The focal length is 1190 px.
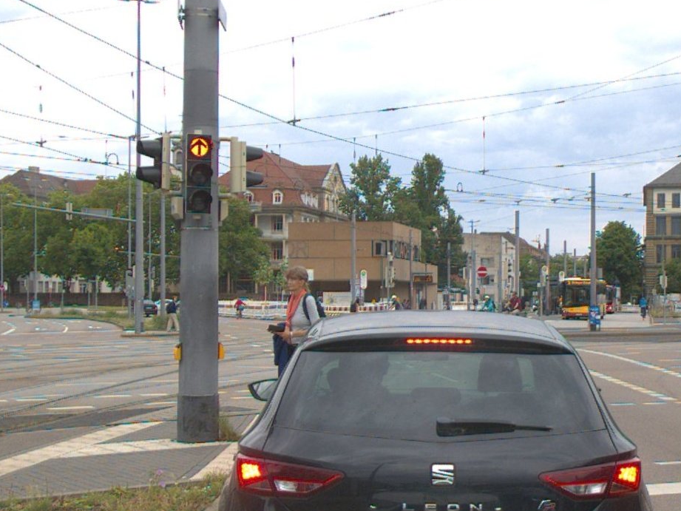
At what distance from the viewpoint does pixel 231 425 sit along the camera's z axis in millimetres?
13077

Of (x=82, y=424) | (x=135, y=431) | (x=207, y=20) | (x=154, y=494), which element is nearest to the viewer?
(x=154, y=494)

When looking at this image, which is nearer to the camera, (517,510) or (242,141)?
(517,510)

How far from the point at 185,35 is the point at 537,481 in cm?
989

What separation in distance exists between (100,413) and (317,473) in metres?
13.8

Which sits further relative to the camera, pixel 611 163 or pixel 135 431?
pixel 611 163

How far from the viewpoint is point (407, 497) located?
161 inches

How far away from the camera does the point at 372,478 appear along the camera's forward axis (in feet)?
13.7

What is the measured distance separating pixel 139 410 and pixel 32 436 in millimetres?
3412

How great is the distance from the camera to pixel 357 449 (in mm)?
4175

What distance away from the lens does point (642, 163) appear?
35.8 meters

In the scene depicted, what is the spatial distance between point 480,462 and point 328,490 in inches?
21.4

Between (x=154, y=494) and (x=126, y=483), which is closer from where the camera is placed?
(x=154, y=494)

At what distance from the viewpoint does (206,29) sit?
13.2 meters

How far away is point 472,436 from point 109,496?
530cm

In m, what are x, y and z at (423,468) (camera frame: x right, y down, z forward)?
(0.29, 0.71, 4.16)

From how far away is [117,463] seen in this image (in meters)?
11.5

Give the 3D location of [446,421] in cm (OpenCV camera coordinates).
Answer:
(37, 56, 419)

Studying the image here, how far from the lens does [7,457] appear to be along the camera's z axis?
40.2ft

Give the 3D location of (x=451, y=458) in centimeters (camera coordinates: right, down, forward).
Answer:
(39, 68, 416)

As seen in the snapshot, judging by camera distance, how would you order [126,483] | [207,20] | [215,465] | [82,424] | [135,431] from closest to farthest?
[126,483] < [215,465] < [207,20] < [135,431] < [82,424]

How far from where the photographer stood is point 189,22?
1309 centimetres

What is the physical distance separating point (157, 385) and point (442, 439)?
1952cm
